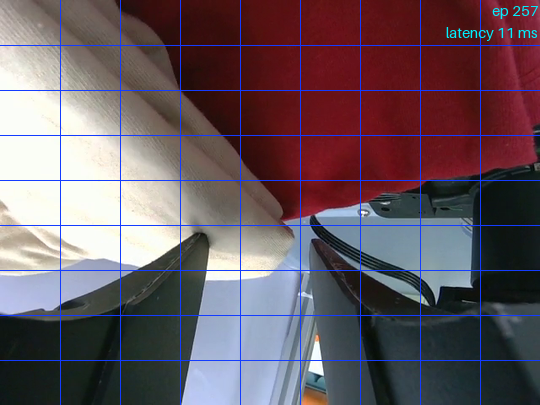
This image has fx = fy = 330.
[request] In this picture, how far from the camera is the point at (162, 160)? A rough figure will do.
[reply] Roughly 12 cm
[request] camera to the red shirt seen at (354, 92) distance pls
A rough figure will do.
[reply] Roughly 10 cm
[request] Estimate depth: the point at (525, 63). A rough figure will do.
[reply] Roughly 9 cm
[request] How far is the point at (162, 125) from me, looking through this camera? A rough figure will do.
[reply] Roughly 11 cm
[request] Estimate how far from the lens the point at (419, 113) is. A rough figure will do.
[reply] Roughly 10 cm
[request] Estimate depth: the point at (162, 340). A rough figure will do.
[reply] Roughly 9 cm
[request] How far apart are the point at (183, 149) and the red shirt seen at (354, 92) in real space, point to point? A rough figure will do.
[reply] Roughly 6 cm
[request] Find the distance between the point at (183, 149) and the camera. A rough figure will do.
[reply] Roughly 12 cm
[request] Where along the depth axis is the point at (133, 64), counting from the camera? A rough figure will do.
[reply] Roughly 10 cm
